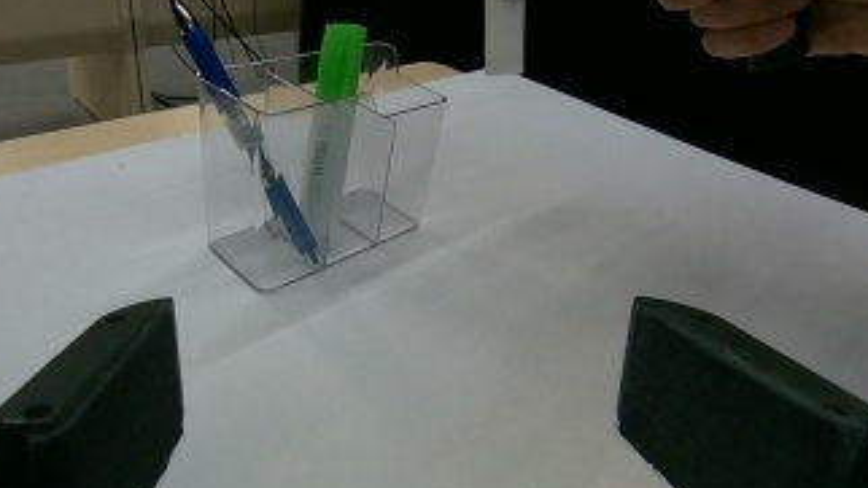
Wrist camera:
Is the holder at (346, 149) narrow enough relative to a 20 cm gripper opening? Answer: yes
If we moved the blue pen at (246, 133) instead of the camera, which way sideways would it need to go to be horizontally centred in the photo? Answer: right
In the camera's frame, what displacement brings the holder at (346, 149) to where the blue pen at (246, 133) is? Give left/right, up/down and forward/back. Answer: 4.5 cm left, 0.1 cm up, 2.6 cm back
